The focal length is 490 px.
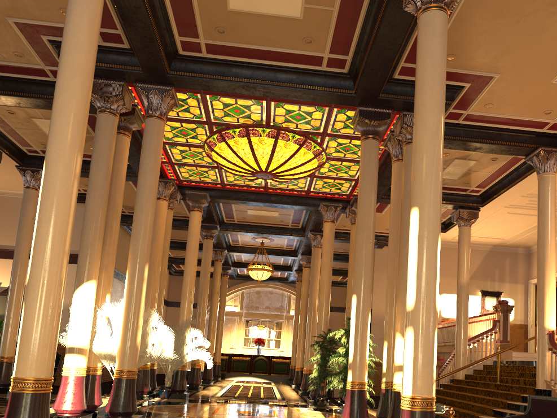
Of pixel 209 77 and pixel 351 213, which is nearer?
pixel 209 77

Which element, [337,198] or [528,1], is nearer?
[528,1]

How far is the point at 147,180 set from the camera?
29.4ft

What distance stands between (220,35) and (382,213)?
30.9 feet

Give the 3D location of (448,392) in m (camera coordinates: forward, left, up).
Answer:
(11.87, -4.46, -4.70)

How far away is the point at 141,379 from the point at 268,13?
9155 millimetres

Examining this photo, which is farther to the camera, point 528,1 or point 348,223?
point 348,223

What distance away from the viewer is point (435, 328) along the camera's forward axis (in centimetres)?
501

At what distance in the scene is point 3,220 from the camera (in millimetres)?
17235

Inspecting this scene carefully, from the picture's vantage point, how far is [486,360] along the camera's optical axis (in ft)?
43.3

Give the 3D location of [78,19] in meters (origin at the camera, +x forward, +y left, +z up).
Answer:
(5.83, 2.14, 1.97)

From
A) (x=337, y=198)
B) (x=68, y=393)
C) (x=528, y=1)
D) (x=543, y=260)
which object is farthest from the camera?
(x=337, y=198)

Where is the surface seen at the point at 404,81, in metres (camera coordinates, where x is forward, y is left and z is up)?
(9.00, -2.20, 2.21)

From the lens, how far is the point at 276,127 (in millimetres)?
10957

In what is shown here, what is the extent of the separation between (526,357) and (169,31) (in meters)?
12.7

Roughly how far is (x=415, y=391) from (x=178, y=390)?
976 cm

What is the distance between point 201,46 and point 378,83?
9.78ft

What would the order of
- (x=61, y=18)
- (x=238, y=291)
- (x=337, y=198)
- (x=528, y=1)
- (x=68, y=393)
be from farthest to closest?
(x=238, y=291)
(x=337, y=198)
(x=61, y=18)
(x=68, y=393)
(x=528, y=1)

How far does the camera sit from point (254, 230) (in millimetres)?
18851

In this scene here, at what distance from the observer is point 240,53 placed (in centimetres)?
878

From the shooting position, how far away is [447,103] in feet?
29.8

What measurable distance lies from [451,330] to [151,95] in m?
13.4

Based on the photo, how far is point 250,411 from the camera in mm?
10734
